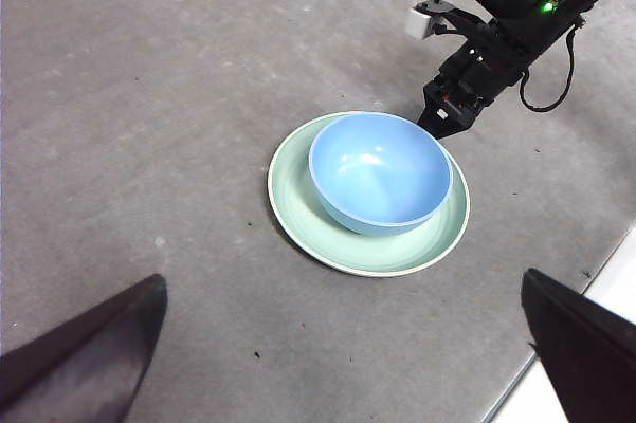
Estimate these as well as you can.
The left/right gap between the gripper fingers and the blue bowl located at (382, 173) measures 3.7 cm to the right.
Distance from the fingertips to the green plate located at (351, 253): 32.0 cm.
To be level with the blue bowl, the gripper must still advance 36.7 cm.
